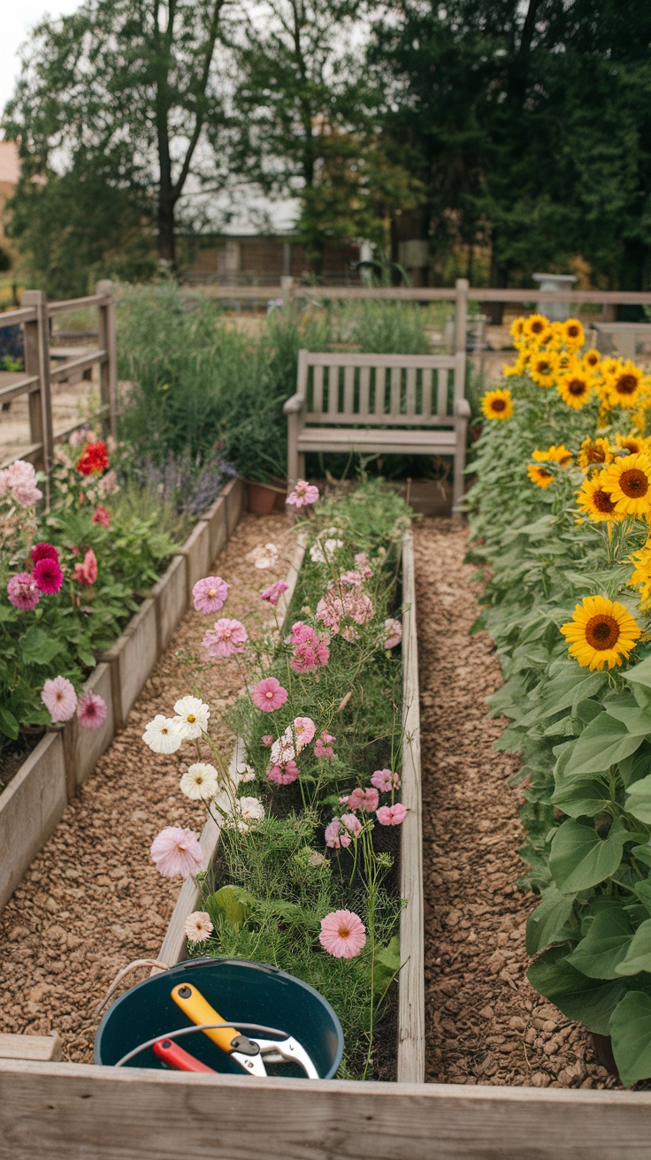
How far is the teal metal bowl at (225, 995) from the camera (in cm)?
142.1
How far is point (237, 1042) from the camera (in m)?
1.242
